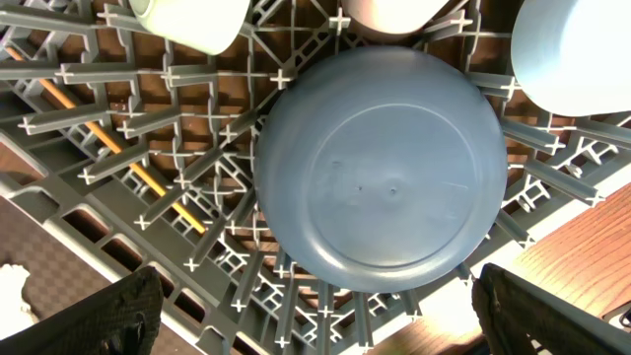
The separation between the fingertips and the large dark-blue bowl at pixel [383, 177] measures 13 cm.
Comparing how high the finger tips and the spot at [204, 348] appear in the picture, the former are higher.
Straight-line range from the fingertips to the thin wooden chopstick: 28 cm.
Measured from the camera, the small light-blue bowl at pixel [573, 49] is 19 cm away.
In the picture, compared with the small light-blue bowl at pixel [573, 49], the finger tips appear lower.
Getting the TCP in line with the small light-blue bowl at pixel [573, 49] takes 16 cm to the right and 6 cm up.
